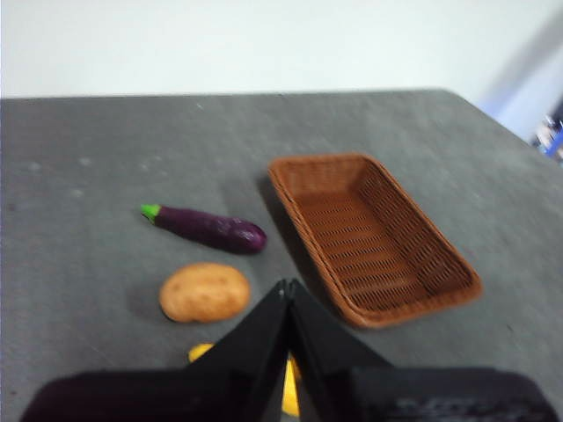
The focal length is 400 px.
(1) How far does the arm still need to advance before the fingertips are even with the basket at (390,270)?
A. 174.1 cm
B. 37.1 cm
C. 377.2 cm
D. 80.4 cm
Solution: B. 37.1 cm
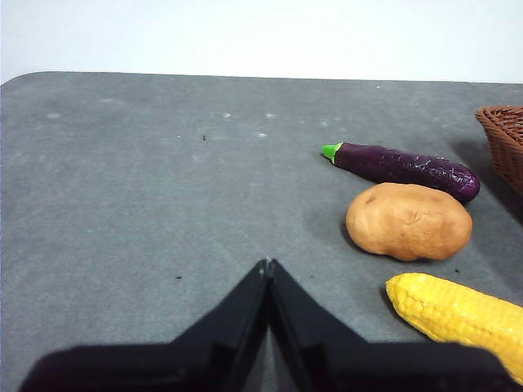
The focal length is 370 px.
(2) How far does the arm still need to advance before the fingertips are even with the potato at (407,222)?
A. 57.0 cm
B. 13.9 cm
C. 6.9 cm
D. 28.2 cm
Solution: B. 13.9 cm
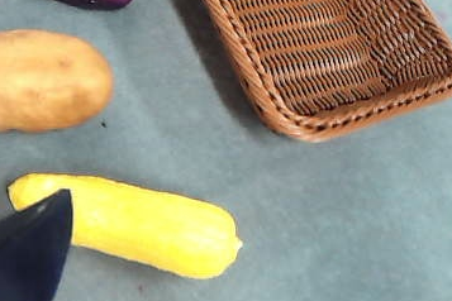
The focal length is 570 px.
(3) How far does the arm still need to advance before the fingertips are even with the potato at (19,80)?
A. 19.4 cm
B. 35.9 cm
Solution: A. 19.4 cm
